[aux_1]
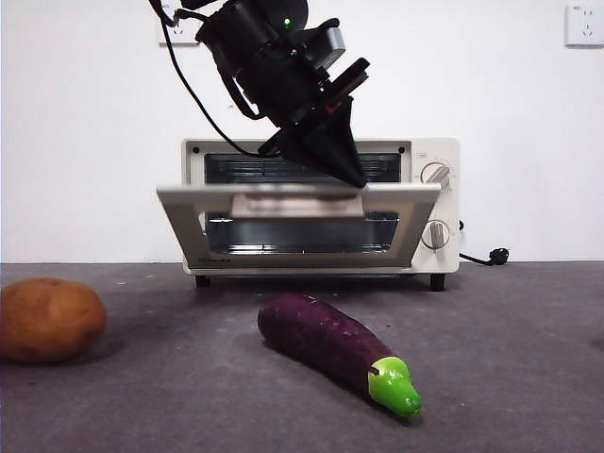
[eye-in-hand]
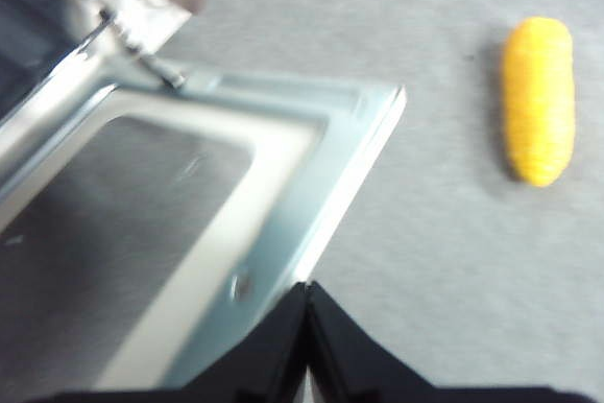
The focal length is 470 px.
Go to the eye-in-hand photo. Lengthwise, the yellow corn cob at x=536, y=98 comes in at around 13.0 centimetres.
